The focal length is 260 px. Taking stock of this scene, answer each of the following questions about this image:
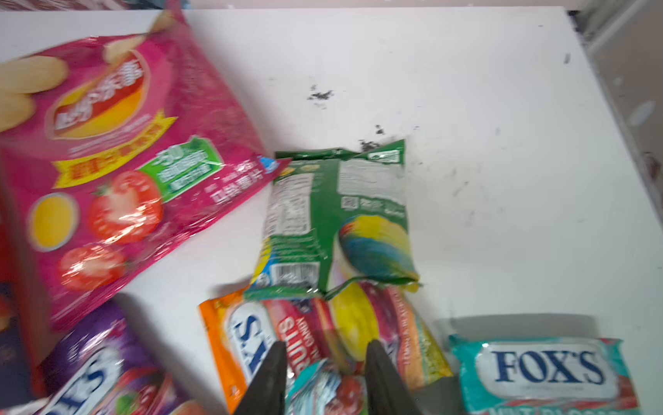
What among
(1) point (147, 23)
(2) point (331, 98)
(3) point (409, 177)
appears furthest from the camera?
(1) point (147, 23)

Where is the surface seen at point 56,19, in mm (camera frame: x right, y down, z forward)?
(-368, -235, 338)

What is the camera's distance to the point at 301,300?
0.200m

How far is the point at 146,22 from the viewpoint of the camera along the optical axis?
339mm

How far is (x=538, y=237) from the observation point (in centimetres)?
25.4

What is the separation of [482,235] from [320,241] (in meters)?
0.166

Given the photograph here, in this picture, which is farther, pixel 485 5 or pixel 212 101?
pixel 485 5

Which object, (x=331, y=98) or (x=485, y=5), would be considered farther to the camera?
(x=485, y=5)

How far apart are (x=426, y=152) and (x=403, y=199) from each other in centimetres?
9.0

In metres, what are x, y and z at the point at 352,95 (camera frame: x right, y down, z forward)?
(0.025, -0.123, 0.305)

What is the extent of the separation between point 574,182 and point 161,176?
0.387 metres

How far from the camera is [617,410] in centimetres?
18.4

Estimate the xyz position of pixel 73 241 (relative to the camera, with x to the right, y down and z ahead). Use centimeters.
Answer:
(-18.9, 2.3, 18.8)

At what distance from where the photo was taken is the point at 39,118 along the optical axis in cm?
22.4

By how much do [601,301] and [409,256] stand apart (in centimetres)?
19.5

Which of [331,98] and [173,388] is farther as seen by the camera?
[331,98]

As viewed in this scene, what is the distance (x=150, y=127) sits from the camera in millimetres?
212

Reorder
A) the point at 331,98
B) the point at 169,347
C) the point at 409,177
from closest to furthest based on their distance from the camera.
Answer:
the point at 169,347
the point at 409,177
the point at 331,98

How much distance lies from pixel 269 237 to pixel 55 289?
0.519 feet

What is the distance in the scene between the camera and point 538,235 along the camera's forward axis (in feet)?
0.836

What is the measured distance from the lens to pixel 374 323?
195mm

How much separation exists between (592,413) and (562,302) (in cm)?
8.0

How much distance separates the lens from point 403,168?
252mm
